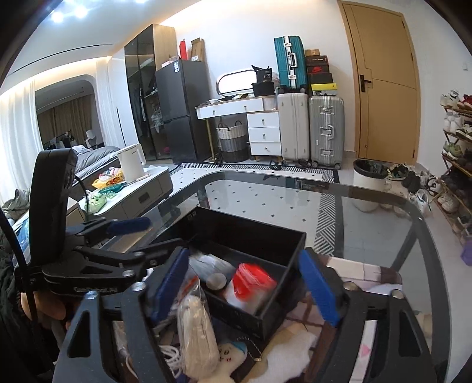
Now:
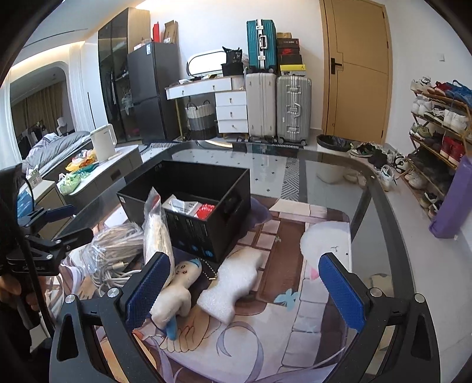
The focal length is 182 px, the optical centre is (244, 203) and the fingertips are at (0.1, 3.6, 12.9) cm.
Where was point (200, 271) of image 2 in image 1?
[245, 356]
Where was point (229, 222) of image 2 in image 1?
[282, 303]
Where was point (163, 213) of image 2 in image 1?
[204, 298]
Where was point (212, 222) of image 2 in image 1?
[267, 317]
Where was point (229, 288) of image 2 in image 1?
[279, 378]
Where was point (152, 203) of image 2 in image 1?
[190, 283]
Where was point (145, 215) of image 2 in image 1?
[181, 297]
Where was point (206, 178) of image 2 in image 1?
[250, 233]
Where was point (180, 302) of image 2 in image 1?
out of view
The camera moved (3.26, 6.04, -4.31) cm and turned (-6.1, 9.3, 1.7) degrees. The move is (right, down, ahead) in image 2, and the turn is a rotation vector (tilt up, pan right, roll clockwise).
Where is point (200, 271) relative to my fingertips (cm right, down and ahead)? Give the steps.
In image 1: (245, 356)
Lens distortion: too large to triangulate
Depth by eye ≈ 18.7 cm
Right of the camera ≈ -5.0 cm
Down from the camera ≈ 7.5 cm
Offset = (right, down, depth) − fingertips = (-5.0, 7.5, 18.7) − (0.1, 3.6, 12.9) = (-5.1, 3.9, 5.8) cm
Would the fingertips close on that exact spot? no
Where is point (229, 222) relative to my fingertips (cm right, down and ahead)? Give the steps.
In image 1: (282, 303)
Lens distortion: too large to triangulate
Depth by eye ≈ 22.3 cm
Right of the camera = (x − centre x) × depth / focal length = (229 − 244) × 22.3 / 182 = -1.8 cm
Down from the camera = (y − centre y) × depth / focal length = (222 − 203) × 22.3 / 182 = 2.3 cm
Offset = (right, down, depth) − fingertips = (-1.8, 2.3, 22.3) − (0.1, 3.6, 12.9) = (-1.9, -1.3, 9.4) cm
Would the fingertips close on that exact spot? no
